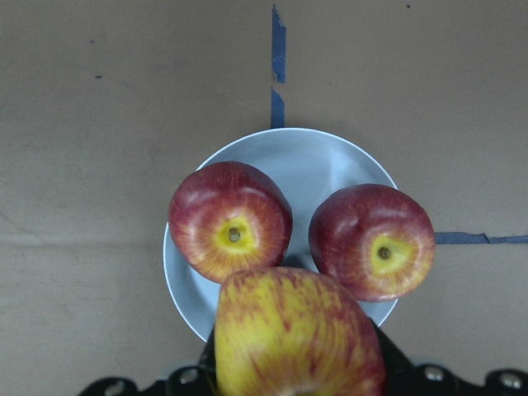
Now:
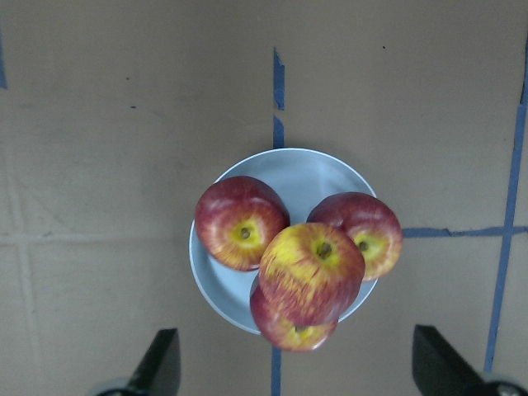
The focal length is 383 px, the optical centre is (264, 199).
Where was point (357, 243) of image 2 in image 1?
[376, 250]
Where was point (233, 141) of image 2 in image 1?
[222, 121]
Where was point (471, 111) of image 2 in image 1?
[514, 89]
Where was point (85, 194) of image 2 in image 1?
[36, 185]
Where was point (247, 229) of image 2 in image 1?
[237, 229]
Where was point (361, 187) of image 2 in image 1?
[380, 178]
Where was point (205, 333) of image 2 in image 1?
[184, 362]
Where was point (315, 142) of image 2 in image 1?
[323, 124]
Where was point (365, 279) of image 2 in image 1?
[387, 297]
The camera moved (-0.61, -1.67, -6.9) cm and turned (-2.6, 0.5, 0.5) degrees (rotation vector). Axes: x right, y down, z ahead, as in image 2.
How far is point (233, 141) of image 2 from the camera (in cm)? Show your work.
Same point in image 1: (222, 121)
Lens distortion: small
With the camera's turn undone = (222, 121) rotated by (2.6, -0.5, -0.5) degrees = (217, 103)
Parallax in y = 103 - 141 = -38 px
Pixels from centre = 103 - 199 = -96 px
Depth = (focal length * move down - pixels from centre * move ahead) / parallax = (383 * (-1.67) - (-96) * (-6.9)) / (-38) = (-639.61 - 662.4) / (-38) = -1302.01 / (-38) = 34.3 cm
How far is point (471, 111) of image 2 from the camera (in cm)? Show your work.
Same point in image 1: (514, 89)
Lens distortion: small
With the camera's turn undone = (514, 89) rotated by (2.6, -0.5, -0.5) degrees = (512, 68)
Parallax in y = 68 - 111 = -43 px
Pixels from centre = 68 - 199 = -131 px
Depth = (focal length * move down - pixels from centre * move ahead) / parallax = (383 * (-1.67) - (-131) * (-6.9)) / (-43) = (-639.61 - 903.9) / (-43) = -1543.51 / (-43) = 35.9 cm
